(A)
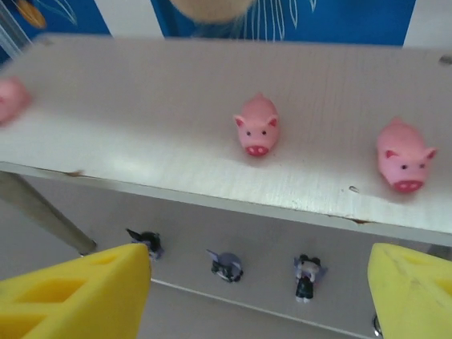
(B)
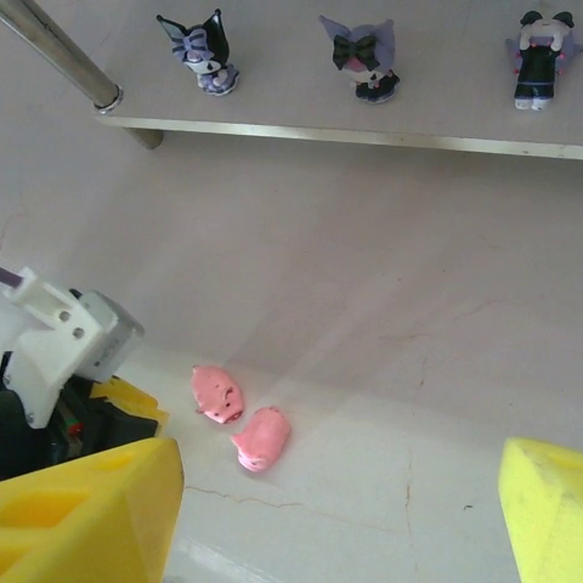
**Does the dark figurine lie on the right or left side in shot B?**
left

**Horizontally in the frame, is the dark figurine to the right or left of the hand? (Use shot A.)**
right

